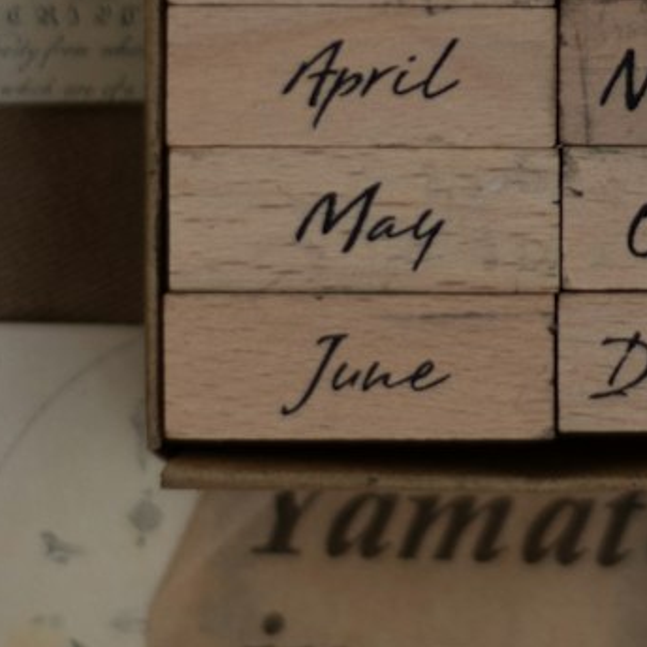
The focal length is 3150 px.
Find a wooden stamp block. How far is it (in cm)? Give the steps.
Pixel: (360, 78)
Edges: (164, 74), (553, 78)
Size in the image = sqrt((553 - 164)^2 + (78 - 74)^2) = 389 px
Physical size: about 2.9 cm
Distance = focal length * physical size / size in the image = 3150 * 2.9 / 389 = 23.5 cm
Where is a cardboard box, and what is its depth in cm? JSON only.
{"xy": [567, 446], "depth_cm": 24.4}
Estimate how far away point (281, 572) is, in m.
0.26
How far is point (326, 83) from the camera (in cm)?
23.9
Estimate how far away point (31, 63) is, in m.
0.26
